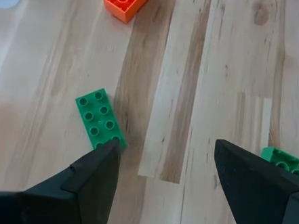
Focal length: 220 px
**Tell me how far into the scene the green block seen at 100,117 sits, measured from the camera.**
About 218 millimeters

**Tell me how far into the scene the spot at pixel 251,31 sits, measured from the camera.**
About 266 millimeters

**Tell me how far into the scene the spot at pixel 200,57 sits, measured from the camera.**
About 257 millimeters

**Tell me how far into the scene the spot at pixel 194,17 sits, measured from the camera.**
About 269 millimeters

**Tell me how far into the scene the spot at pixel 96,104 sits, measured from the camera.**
About 222 millimeters

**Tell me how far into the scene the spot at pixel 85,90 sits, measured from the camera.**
About 246 millimeters

